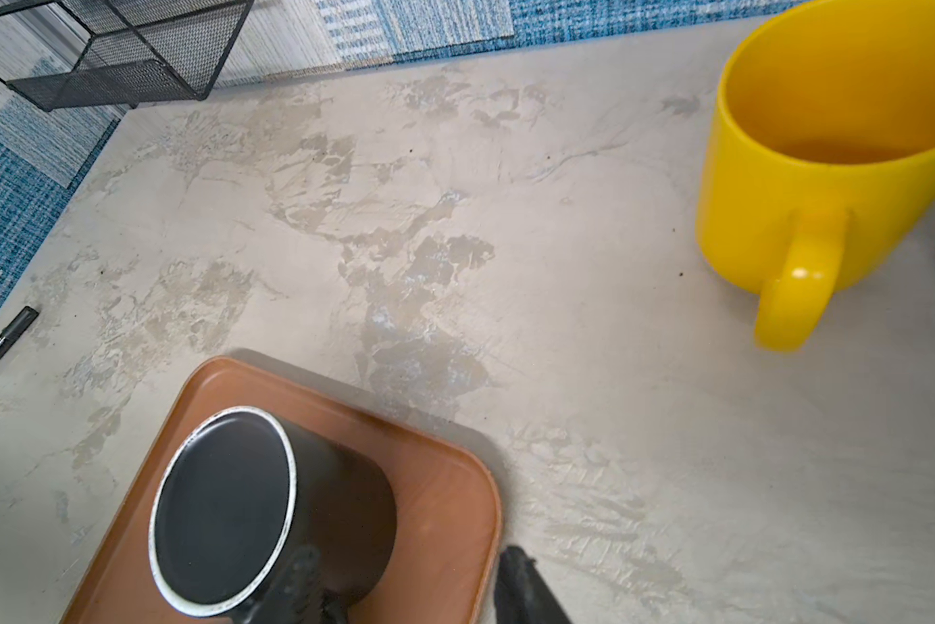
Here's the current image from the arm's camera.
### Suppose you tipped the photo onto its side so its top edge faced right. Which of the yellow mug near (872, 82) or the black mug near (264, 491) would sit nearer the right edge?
the yellow mug

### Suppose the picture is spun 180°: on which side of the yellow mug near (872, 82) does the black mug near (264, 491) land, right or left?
right

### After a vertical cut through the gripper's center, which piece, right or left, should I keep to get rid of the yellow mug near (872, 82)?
left

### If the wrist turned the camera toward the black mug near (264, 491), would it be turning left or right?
left

